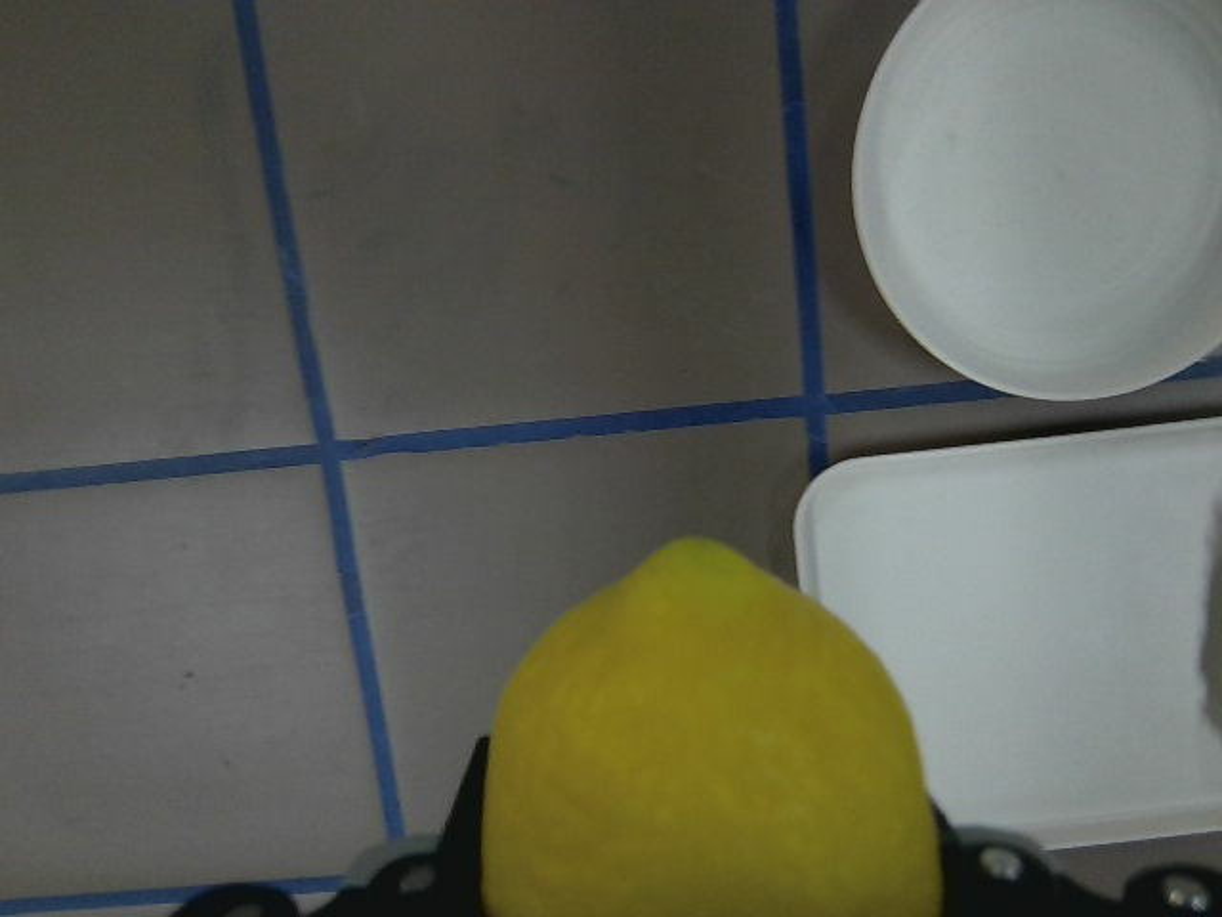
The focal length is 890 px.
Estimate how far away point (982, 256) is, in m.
0.409
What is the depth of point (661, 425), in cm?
43.1
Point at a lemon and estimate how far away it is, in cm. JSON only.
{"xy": [707, 755], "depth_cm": 9.7}
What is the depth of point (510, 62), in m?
0.396
